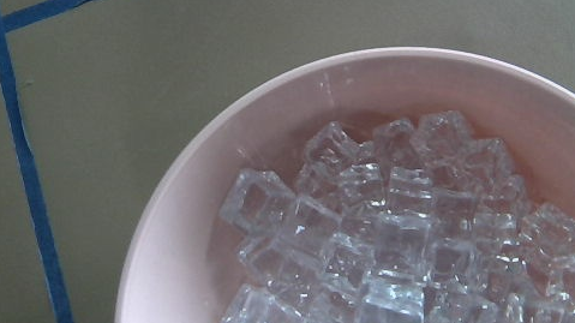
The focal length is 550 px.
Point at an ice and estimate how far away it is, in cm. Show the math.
Location: (257, 202)
Endpoints: (242, 230), (273, 172)
Size in pixels = sqrt((273 - 242)^2 + (230 - 172)^2) = 66 px
True size: about 2.9 cm
Depth = focal length * true size / size in pixels = 550 * 2.9 / 66 = 24.2 cm
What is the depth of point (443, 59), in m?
0.188
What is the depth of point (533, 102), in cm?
19.3
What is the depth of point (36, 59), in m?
0.315
